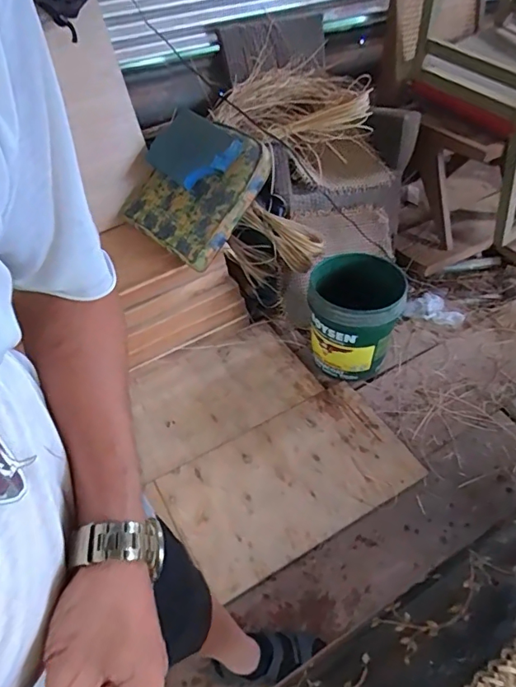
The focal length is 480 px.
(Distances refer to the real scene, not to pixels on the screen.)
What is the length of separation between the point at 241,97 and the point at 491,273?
4.059 feet

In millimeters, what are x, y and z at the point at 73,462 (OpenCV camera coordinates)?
(-127, 82, 334)

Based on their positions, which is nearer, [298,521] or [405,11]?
[298,521]

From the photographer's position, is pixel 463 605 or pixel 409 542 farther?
pixel 409 542

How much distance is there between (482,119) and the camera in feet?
6.160

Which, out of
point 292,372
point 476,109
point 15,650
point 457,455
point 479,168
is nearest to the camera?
point 15,650

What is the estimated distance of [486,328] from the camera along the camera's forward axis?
67.79 inches

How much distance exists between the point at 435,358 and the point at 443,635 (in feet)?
4.575

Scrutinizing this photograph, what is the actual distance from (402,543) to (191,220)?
3.627ft

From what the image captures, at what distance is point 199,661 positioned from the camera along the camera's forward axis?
106.2 centimetres

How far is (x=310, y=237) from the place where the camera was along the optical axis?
63.92 inches

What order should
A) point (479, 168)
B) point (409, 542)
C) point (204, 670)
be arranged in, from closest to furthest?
point (204, 670), point (409, 542), point (479, 168)

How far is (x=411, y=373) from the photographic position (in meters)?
1.606

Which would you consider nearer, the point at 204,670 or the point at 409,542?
the point at 204,670

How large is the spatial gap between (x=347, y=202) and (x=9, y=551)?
1.647m

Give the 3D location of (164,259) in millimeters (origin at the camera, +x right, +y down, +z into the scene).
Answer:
(-300, -271, 1551)

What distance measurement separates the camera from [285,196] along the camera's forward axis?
64.77 inches

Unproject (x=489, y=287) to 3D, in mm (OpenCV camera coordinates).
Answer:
(949, -228, 1988)

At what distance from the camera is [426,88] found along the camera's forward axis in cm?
191.9

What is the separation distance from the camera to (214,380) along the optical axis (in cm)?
162.2

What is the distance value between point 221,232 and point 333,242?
435 millimetres

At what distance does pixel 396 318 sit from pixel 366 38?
1.551 m

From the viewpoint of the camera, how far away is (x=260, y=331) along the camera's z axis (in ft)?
5.669
